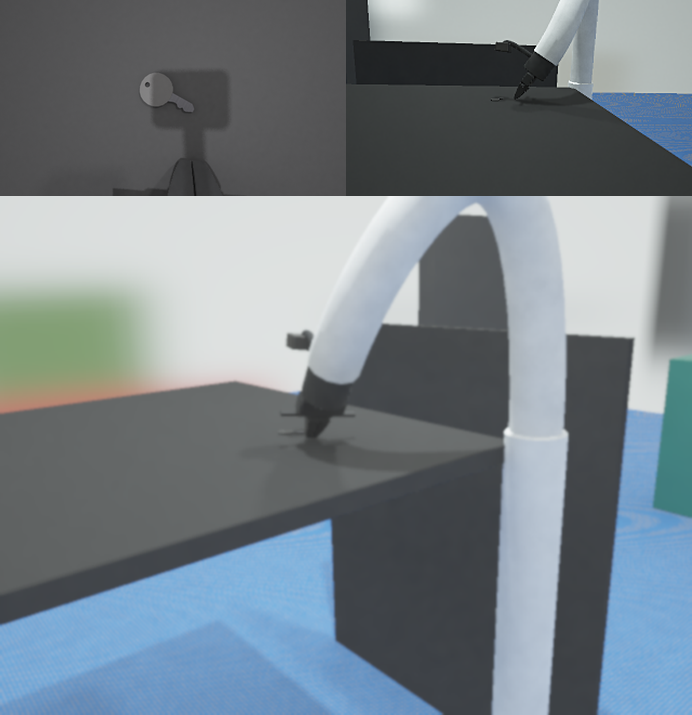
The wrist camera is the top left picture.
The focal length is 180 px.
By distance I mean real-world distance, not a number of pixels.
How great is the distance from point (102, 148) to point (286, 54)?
0.15 metres

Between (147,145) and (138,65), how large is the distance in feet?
0.20

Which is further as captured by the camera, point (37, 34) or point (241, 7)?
point (37, 34)

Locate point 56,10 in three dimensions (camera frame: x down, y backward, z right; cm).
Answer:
(-7.4, -15.4, -9.9)

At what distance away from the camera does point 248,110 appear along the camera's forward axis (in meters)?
0.13

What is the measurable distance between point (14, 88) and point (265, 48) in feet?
0.68

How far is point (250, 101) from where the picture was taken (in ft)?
0.42

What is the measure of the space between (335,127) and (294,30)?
0.07 metres

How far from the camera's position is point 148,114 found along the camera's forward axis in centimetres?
13.8

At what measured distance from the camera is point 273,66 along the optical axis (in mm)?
127

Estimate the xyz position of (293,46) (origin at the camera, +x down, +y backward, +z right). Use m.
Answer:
(-0.036, -0.126, 0.084)

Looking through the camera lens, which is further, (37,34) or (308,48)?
(37,34)

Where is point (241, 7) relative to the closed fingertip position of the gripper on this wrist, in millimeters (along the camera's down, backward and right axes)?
(-112, -2, 37)

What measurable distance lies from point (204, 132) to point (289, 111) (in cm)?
5.9

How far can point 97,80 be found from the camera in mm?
146

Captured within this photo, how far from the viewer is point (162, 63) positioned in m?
0.14

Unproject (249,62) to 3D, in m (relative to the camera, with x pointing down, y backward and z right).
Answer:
(-0.025, -0.130, 0.055)

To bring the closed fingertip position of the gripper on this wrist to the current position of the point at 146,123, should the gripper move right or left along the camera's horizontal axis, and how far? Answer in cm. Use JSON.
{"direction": "left", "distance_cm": 3.4}

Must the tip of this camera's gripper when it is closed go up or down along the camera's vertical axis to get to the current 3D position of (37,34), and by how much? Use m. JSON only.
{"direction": "up", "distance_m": 0.100}

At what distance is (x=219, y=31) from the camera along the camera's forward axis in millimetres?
134

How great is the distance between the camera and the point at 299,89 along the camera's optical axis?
0.408ft

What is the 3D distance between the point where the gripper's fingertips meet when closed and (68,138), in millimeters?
100

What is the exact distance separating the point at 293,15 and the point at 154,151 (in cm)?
13.8

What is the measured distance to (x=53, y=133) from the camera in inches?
5.86
